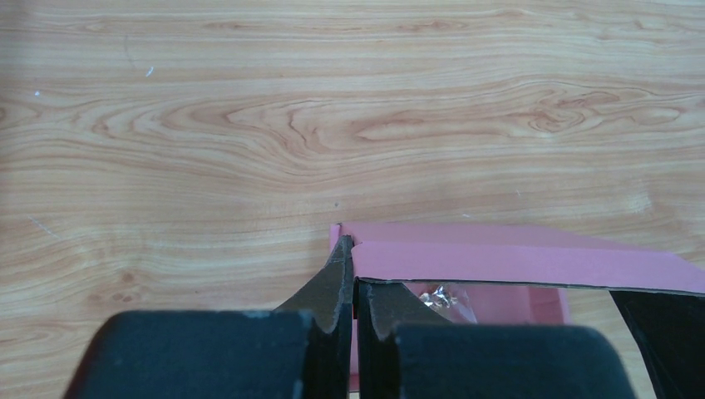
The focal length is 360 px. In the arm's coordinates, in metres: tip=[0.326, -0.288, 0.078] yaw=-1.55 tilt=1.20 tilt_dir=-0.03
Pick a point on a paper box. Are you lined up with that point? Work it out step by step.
Paper box: at (498, 257)
Going straight down, the gripper lands at: (341, 265)
Offset right in the picture ≈ 0.045 m
Offset up in the picture ≈ -0.010 m, after correcting for the viewing angle (in raw pixels, the point is above the landing spot)
Picture right, in the arm's axes = (cos(yaw), sin(yaw)) = (cos(-1.55), sin(-1.55)) = (0.021, -1.000)
Picture up, in the arm's axes = (-sin(yaw), cos(yaw)) = (1.000, 0.021)
Move = offset right × picture right + offset up × picture up = 0.045 × (0.021, -1.000) + (-0.010) × (1.000, 0.021) = (-0.009, -0.045) m
Goal = tip + move = (0.326, -0.288) + (-0.009, -0.045) = (0.317, -0.333) m
Distance to move = √((-0.009)² + (-0.045)²) = 0.046 m
Lined up (within 0.02 m)? 0.046 ≥ 0.02, so no
